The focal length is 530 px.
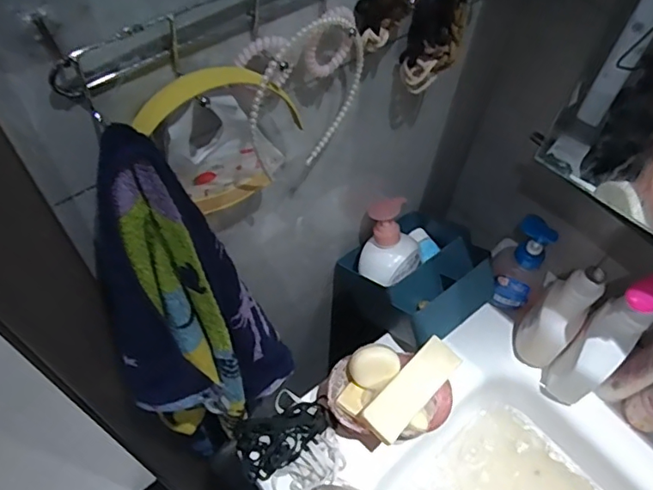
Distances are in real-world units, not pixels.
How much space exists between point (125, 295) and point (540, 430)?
607 millimetres

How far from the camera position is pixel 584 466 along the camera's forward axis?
0.729 m

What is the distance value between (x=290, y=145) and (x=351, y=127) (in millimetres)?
83

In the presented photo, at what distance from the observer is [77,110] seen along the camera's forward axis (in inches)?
13.30

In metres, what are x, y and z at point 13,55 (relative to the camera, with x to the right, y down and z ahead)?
(-0.168, -0.102, 0.289)

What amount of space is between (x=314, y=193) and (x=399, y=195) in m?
0.181

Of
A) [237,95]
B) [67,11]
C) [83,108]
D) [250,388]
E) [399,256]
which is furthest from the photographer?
[399,256]

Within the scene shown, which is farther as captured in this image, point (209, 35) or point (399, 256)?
point (399, 256)

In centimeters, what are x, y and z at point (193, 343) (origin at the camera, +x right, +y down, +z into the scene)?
(-11.8, 8.8, 47.7)

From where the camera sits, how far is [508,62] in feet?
2.252

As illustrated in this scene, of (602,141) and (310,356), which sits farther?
(310,356)

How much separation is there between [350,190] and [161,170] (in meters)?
0.329

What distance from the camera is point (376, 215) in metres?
0.718

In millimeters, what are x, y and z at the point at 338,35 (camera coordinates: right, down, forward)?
(10, -173, 442)

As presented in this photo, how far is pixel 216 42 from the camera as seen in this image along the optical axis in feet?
1.216

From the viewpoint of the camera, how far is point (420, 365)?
2.151 ft

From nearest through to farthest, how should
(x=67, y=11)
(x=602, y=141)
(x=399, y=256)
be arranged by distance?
1. (x=67, y=11)
2. (x=602, y=141)
3. (x=399, y=256)

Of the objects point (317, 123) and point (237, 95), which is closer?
point (237, 95)

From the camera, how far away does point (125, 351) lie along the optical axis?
474 mm

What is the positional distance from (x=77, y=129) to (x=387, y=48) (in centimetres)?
29.5

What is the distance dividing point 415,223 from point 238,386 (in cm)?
38.6

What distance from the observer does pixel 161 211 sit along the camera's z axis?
36.6 cm

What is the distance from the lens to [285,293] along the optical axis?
74.5 cm
